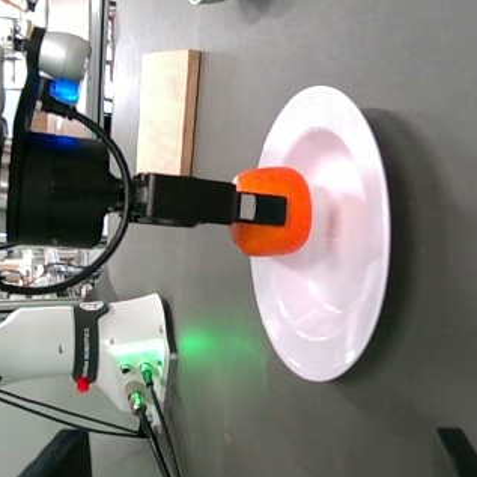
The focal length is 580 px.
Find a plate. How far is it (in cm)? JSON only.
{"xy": [319, 294], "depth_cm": 45.7}
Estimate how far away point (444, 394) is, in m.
0.348
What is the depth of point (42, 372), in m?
0.874
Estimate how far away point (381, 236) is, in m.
0.353
